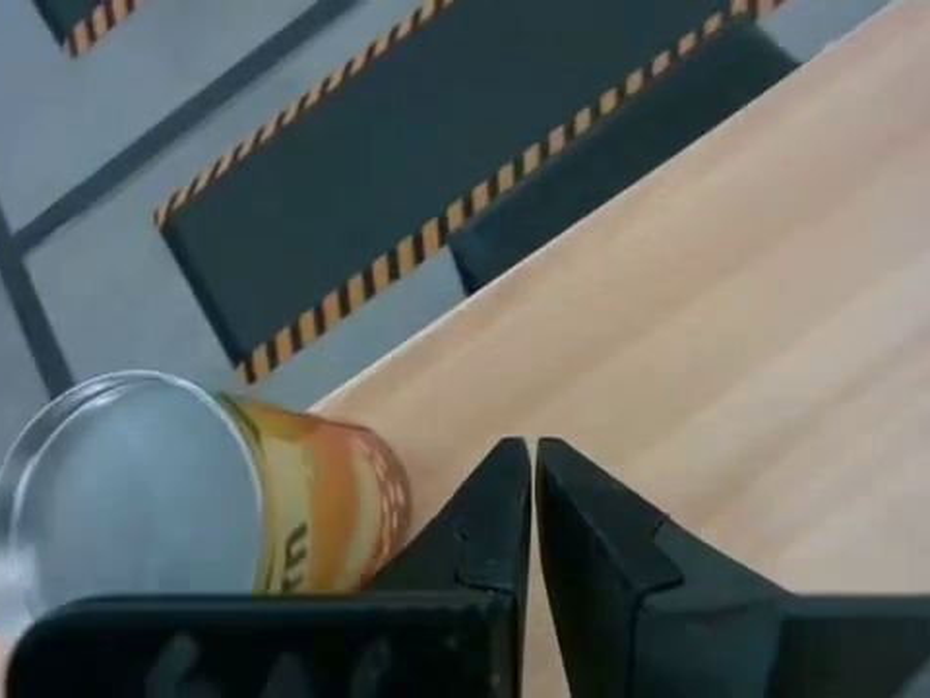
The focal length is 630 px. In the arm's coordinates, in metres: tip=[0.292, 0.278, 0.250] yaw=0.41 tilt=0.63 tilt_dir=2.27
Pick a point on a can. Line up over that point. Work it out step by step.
Can: pixel (179, 487)
Going straight down, the gripper lands at: (569, 488)
Error right in the image ≈ -0.069 m
Error up in the image ≈ -0.004 m
Image right, in the arm's axes = (cos(yaw), sin(yaw)) = (cos(0.41), sin(0.41)) = (0.917, 0.399)
Image up, in the arm's axes = (-sin(yaw), cos(yaw)) = (-0.399, 0.917)
Move = error right × image right + error up × image up = -0.069 × (0.917, 0.399) + (-0.004) × (-0.399, 0.917) = (-0.062, -0.031) m
New position = tip + move = (0.292, 0.278) + (-0.062, -0.031) = (0.230, 0.247) m
Distance to move = √((-0.062)² + (-0.031)²) = 0.069 m
Already lined up (within 0.02 m)? 0.069 ≥ 0.02, so no
